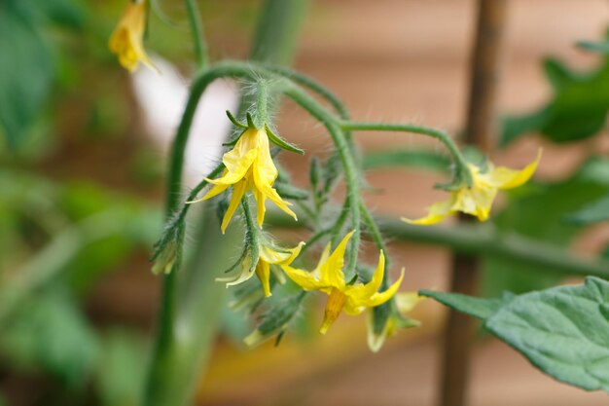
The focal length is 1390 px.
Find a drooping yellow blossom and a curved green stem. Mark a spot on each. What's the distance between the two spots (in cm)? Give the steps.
Drooping yellow blossom: pixel (478, 193), depth ~ 23.4 cm
Curved green stem: pixel (344, 160), depth ~ 22.5 cm
Gap in the image plane ~ 2.3 cm
Depth gap = 23.4 - 22.5 = 0.9 cm
Distance = sqrt(gap in the image plane**2 + depth gap**2) = sqrt(2.3**2 + 0.9**2) = 2.5 cm
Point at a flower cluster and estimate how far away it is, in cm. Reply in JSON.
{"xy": [275, 187], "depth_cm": 22.9}
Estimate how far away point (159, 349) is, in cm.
27.4
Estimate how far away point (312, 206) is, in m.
0.248
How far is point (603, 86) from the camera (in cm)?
33.7
